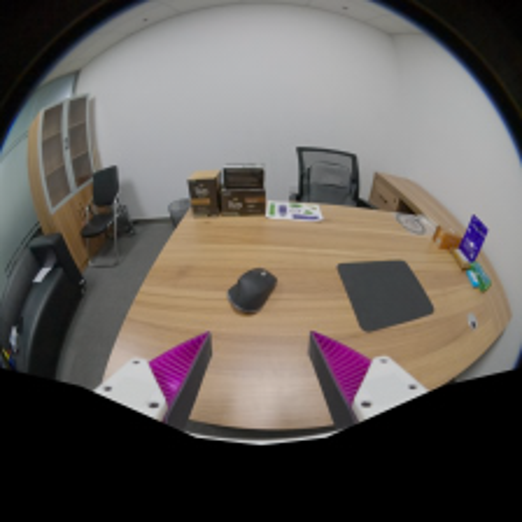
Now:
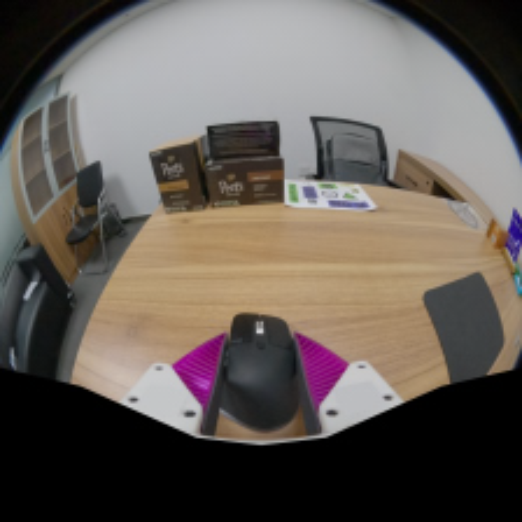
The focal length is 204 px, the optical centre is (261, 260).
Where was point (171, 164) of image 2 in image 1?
[201, 188]
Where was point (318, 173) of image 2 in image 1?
[299, 193]
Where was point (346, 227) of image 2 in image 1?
[298, 230]
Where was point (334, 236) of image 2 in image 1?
[290, 234]
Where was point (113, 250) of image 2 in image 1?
[122, 246]
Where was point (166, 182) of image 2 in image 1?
[197, 199]
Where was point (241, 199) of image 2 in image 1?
[240, 212]
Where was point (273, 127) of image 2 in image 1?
[261, 171]
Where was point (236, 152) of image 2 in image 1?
[239, 185]
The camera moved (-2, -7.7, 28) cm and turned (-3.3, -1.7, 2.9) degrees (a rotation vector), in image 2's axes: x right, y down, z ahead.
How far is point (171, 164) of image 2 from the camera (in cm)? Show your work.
Same point in image 1: (201, 188)
Lens distortion: too large to triangulate
Depth ≈ 32.5 cm
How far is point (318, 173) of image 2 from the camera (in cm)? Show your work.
Same point in image 1: (299, 193)
Lens distortion: too large to triangulate
Depth ≈ 85.2 cm
